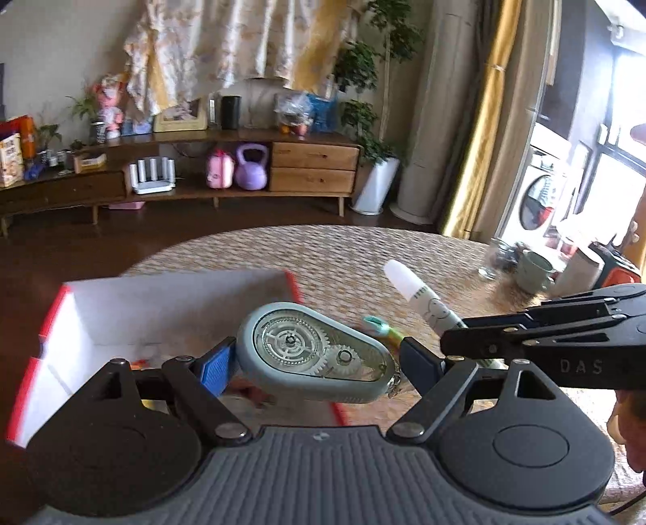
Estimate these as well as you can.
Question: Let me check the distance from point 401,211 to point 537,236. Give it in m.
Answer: 1.259m

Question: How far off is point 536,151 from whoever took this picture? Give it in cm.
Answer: 158.4cm

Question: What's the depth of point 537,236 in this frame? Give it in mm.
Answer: 2056mm

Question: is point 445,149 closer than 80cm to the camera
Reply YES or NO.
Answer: NO

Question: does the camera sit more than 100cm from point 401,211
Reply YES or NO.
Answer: YES

